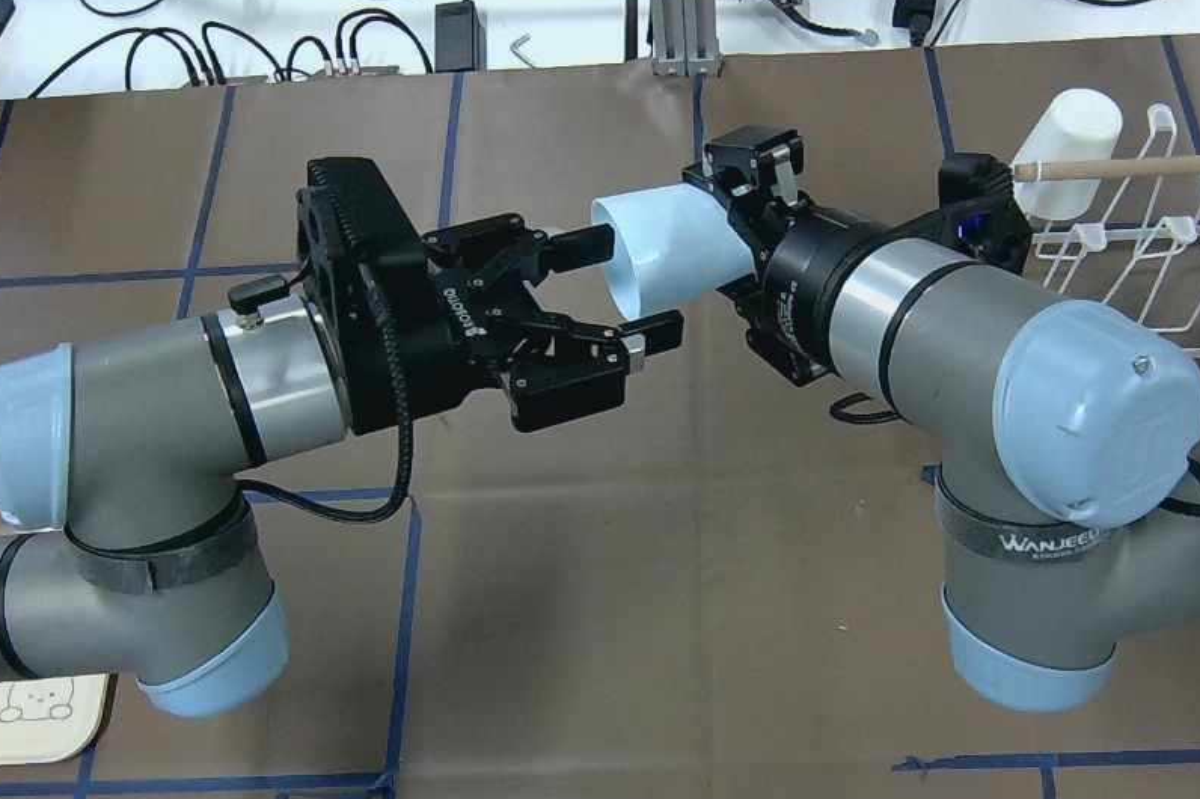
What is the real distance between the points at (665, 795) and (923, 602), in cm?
25.1
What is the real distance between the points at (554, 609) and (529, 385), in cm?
36.8
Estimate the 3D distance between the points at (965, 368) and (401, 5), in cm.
108.8
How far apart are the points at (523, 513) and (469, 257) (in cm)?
32.8
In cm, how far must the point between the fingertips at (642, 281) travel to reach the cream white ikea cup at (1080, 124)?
43.8
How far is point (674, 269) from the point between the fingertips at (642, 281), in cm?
2.0
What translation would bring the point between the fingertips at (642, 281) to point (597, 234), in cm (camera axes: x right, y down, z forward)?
-2.7, -3.1, 2.0
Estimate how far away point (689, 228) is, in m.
0.59
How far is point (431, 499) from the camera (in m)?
0.89
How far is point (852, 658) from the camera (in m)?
0.82
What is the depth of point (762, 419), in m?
0.91
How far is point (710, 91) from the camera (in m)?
1.05
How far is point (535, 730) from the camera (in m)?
0.80
